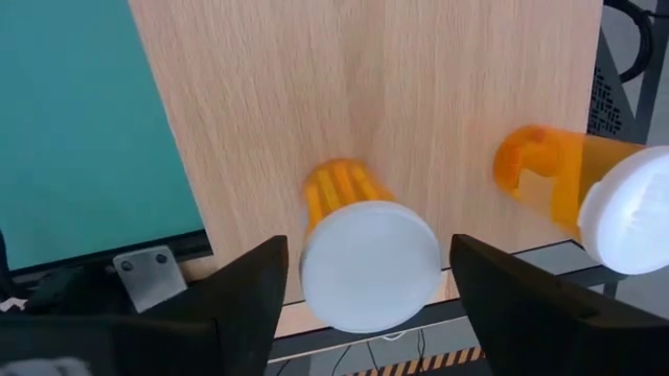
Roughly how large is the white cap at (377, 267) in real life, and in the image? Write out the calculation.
Real size ~ 4.2 cm
Edges: (300, 267), (440, 267)
Apparent size = 440 - 300 = 140 px
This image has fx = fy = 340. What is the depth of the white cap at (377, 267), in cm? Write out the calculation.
Distance from the camera = focal length * real size / apparent size = 340 * 4.2 / 140 = 10.2 cm
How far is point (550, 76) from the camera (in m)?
0.153
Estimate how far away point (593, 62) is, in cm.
15.3
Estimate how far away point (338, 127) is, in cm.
14.8
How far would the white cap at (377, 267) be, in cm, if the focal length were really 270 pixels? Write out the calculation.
Distance from the camera = focal length * real size / apparent size = 270 * 4.2 / 140 = 8.1 cm
